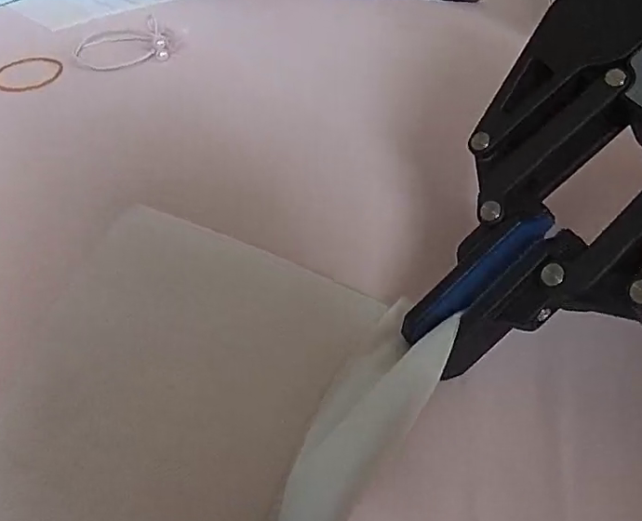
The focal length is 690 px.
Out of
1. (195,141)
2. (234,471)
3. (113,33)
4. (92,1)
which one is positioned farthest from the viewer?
(92,1)

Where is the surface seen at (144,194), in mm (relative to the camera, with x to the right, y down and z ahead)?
(-73, -29, 287)

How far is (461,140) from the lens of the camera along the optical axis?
356mm

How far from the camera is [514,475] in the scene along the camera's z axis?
20.2cm

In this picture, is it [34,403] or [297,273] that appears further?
[297,273]

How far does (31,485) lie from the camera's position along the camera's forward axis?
0.177 metres

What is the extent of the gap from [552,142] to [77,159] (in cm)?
20.7

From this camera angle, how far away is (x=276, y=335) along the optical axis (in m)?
0.233

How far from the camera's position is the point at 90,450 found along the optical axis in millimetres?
188

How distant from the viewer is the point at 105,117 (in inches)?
13.20

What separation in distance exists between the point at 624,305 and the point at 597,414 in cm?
6.6

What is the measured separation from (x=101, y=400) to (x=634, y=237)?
16.0 centimetres

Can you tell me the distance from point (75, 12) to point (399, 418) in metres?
0.391

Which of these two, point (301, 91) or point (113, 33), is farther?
point (113, 33)

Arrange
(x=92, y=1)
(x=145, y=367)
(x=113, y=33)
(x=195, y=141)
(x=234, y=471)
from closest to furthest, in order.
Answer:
(x=234, y=471)
(x=145, y=367)
(x=195, y=141)
(x=113, y=33)
(x=92, y=1)

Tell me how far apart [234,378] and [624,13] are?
0.175 metres

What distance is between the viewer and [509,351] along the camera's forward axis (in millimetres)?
243

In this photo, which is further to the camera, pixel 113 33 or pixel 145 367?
pixel 113 33

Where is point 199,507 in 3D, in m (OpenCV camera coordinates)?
(-0.033, 0.067, 0.179)

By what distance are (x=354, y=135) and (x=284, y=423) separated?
0.590ft

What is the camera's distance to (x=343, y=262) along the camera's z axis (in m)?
0.267

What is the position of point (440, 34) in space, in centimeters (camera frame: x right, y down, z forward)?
(8.4, -16.2, 47.3)

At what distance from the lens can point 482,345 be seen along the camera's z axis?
0.655 ft
